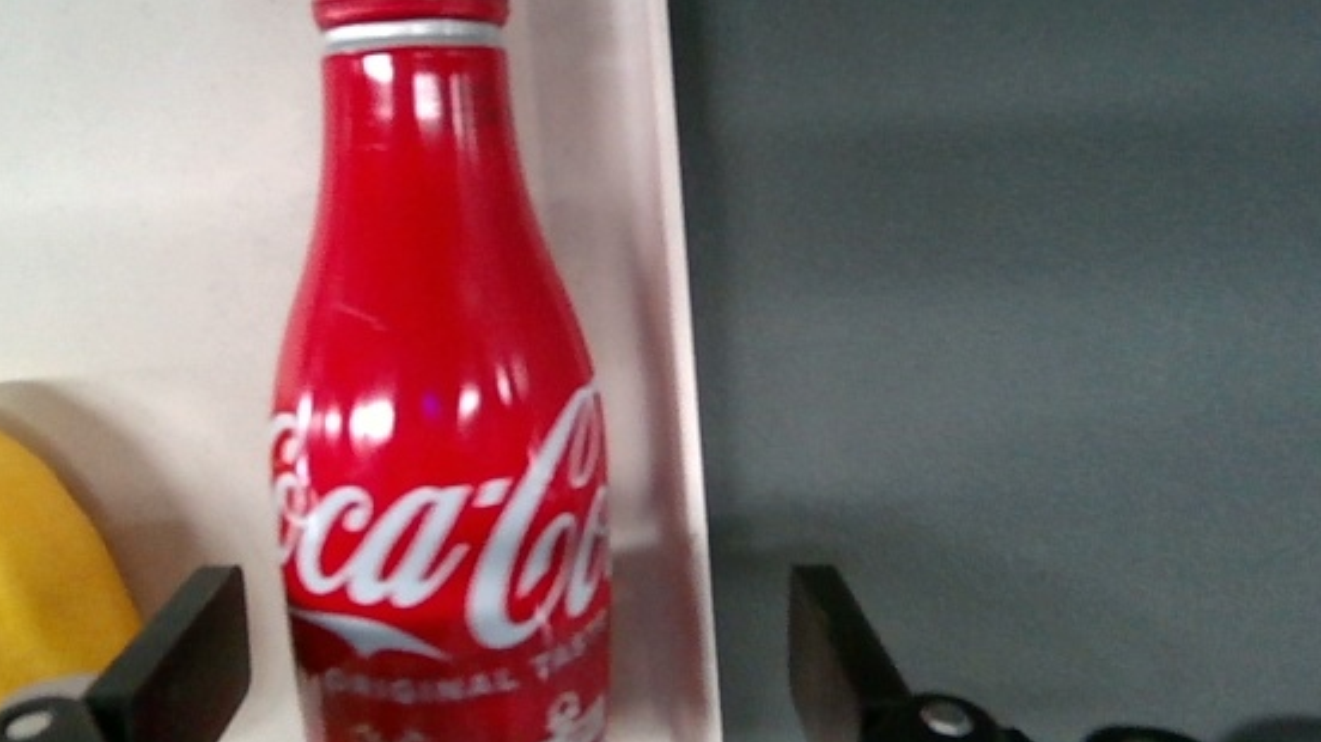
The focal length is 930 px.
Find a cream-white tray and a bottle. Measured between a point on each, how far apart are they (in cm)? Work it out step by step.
Cream-white tray: pixel (53, 39), depth ≈ 16.9 cm
Bottle: pixel (441, 458), depth ≈ 12.1 cm
Gap in the image plane ≈ 10.3 cm
Depth gap = 16.9 − 12.1 = 4.8 cm
Total distance = √(gap in the image plane² + depth gap²) = √(10.3² + 4.8²) = 11.4 cm
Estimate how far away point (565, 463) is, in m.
0.128
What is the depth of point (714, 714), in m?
0.177
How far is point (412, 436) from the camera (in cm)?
12.1
